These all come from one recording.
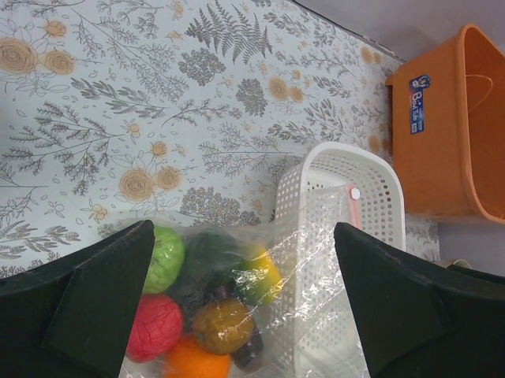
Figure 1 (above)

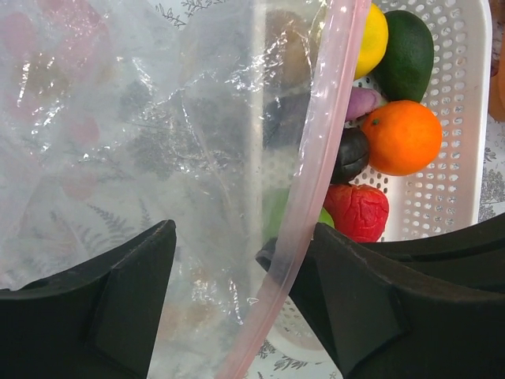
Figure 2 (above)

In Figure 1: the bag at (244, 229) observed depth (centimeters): 38.7
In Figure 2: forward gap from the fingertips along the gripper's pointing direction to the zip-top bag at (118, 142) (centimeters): 12.4
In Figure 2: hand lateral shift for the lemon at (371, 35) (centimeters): right: 11.1
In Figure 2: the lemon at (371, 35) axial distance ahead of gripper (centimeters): 20.1
